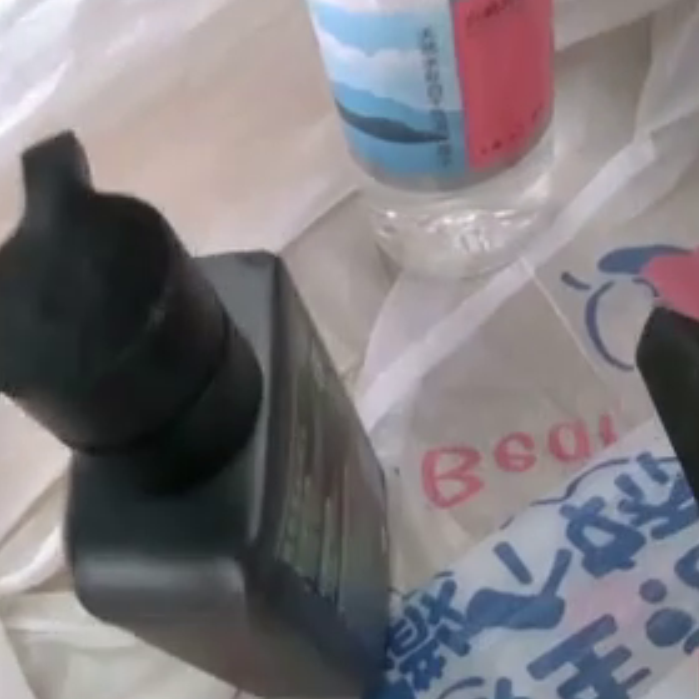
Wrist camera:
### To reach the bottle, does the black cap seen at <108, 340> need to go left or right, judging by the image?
Right

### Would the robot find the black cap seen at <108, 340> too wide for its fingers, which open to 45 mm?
No

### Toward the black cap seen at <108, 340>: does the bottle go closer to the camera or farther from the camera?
Closer

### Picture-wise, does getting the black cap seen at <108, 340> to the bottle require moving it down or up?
Up

